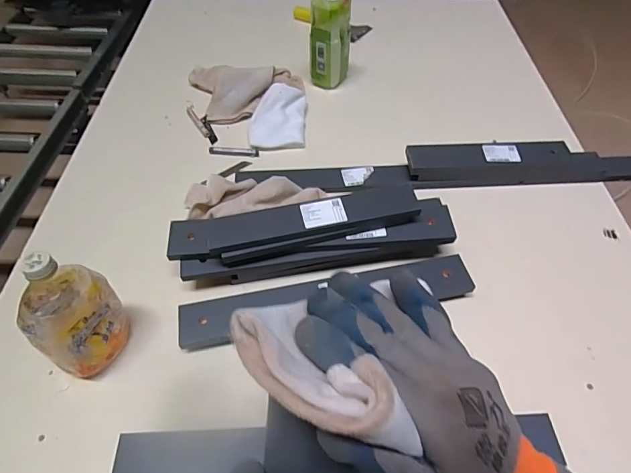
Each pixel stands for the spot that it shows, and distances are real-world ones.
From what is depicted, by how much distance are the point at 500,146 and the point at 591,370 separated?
0.401 m

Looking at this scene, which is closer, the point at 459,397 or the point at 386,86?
the point at 459,397

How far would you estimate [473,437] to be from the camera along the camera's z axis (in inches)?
7.98

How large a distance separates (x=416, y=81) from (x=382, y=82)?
0.084m

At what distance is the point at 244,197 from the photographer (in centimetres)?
69.3

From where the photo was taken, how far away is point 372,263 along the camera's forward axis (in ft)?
2.129

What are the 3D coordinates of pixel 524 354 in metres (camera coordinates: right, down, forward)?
(0.296, 0.166, 0.573)

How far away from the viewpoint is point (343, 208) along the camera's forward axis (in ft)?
1.910

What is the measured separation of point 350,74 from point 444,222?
21.47 inches

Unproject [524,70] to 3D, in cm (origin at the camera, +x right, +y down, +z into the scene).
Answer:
(48.6, -38.6, 94.4)

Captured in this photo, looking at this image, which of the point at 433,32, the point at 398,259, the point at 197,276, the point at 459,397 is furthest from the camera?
the point at 433,32

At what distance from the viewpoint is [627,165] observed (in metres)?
0.747

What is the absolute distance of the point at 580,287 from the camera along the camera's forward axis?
0.619 meters

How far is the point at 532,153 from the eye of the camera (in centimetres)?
75.1

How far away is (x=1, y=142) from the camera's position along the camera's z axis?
197.7 cm

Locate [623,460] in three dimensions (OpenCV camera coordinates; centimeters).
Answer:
(38.0, 27.6, 49.9)

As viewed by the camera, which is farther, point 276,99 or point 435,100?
point 435,100

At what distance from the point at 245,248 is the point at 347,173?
277 millimetres

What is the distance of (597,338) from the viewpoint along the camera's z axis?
0.576 meters

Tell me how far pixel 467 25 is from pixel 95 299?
43.92 inches

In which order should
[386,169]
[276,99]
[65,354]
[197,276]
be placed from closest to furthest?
1. [65,354]
2. [197,276]
3. [386,169]
4. [276,99]

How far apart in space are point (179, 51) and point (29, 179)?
0.736 metres

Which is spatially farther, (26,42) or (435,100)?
(26,42)
